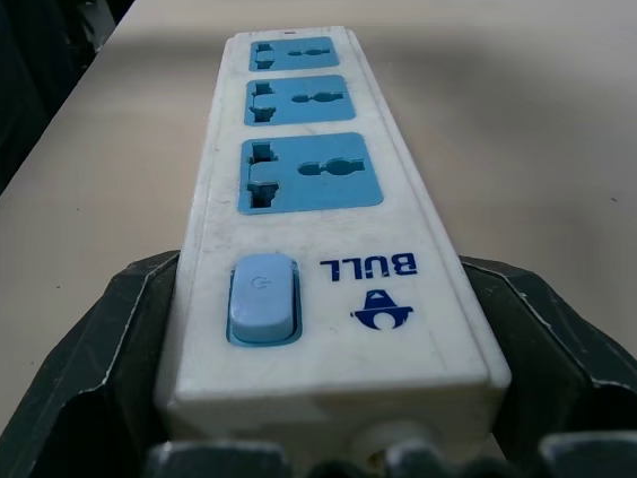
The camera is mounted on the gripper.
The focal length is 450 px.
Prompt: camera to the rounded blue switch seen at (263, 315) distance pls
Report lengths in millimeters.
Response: 70 millimeters.

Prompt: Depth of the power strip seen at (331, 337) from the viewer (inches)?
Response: 3 inches.

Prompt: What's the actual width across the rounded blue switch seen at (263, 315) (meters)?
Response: 0.01 meters.

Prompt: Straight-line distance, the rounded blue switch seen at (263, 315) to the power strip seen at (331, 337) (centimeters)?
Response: 1 centimeter.

